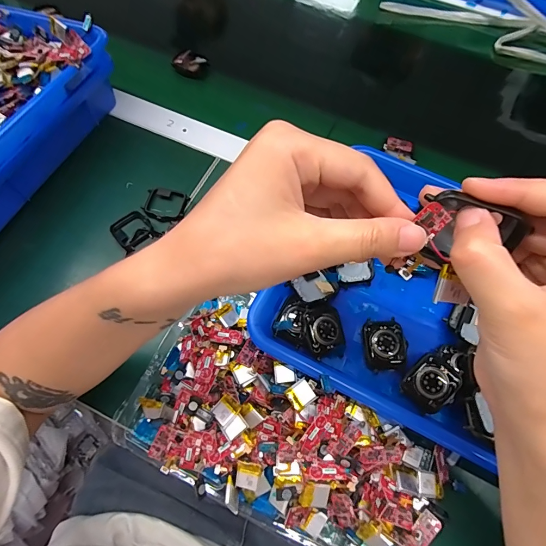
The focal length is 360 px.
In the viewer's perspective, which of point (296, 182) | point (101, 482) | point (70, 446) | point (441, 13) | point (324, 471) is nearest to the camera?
point (296, 182)

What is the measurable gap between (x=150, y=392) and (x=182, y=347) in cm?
4.7

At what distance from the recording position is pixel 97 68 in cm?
38.9

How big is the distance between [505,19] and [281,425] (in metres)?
0.68

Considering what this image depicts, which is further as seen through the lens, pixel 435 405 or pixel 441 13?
pixel 441 13

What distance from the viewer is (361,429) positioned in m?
0.29

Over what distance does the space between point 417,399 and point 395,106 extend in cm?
102.2

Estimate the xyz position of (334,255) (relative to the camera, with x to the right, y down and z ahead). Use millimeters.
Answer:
(26, -7, 150)

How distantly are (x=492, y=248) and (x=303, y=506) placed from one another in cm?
22.3

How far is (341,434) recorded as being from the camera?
282 mm

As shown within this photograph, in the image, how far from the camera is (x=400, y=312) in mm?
338

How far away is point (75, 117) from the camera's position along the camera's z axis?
400 millimetres

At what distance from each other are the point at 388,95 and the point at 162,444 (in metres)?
1.11

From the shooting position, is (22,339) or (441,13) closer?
(22,339)

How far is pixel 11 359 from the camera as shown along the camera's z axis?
22.9cm

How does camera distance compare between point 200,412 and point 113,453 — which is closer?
point 200,412

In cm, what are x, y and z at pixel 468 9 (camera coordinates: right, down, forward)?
(30.8, -41.4, 56.4)

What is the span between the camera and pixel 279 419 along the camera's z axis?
28.6cm

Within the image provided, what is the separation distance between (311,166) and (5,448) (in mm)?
256

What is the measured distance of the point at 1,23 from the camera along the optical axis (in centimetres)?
41.4

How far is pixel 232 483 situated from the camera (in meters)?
0.28

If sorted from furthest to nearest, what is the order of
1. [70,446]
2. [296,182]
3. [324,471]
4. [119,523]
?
[70,446] → [119,523] → [324,471] → [296,182]

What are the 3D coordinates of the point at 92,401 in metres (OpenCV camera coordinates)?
(-0.157, 0.111, 0.309)
